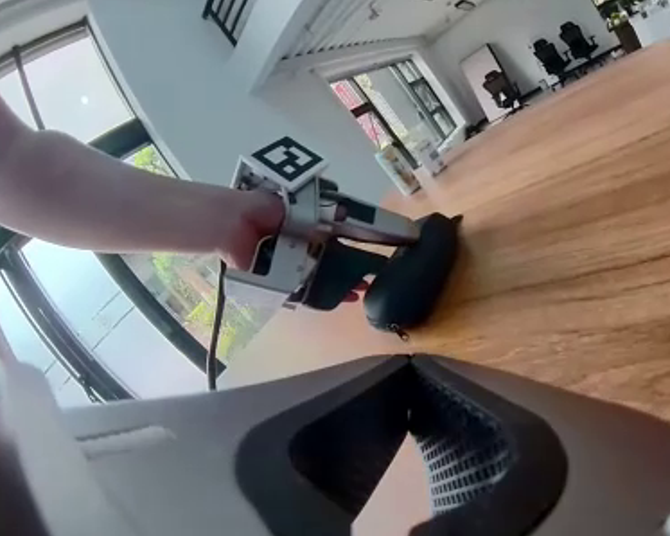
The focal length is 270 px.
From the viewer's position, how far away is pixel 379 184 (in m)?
3.42

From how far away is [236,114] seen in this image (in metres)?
2.68

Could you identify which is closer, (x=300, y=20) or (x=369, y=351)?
(x=369, y=351)

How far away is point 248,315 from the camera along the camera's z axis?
3.04 meters

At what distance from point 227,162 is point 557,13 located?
5.93 m

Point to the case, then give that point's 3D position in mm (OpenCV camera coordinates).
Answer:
(412, 270), at (71, 4, 249)

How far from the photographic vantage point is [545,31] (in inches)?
110.63

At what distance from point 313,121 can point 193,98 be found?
1.38 m

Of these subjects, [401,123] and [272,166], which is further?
[401,123]

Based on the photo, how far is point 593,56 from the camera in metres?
2.47

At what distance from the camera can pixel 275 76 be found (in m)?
2.90

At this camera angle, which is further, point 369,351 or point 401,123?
point 401,123

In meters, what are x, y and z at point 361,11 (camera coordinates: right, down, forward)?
(0.134, -3.173, 2.546)

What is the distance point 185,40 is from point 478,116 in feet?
18.16

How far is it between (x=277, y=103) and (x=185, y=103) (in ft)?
3.31

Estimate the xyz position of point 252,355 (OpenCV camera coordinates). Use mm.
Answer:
(-183, 189, 609)

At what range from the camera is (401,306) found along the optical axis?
0.24 m

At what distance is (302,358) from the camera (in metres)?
0.40
